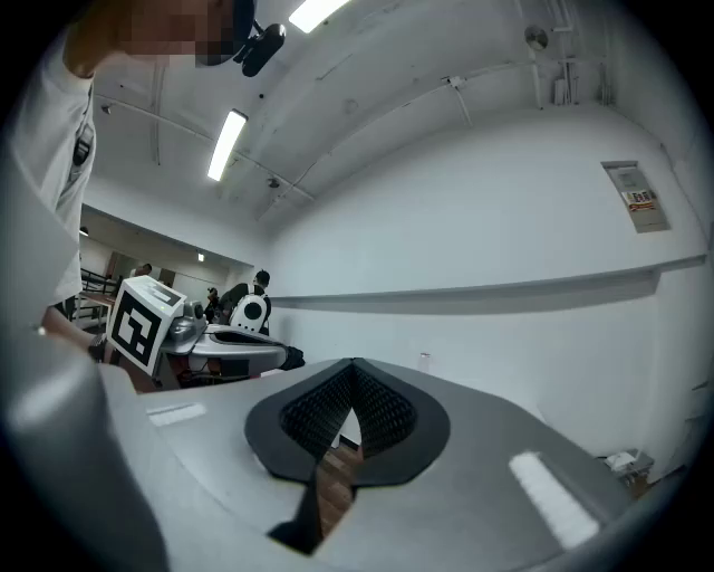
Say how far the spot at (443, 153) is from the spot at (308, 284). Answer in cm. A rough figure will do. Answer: 189cm.
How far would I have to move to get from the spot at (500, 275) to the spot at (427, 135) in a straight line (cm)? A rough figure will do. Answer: 153cm.
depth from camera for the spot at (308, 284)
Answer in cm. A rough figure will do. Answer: 190cm.
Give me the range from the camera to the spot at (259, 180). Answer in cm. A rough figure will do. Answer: 226cm.
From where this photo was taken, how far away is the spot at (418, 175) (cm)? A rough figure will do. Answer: 126cm.
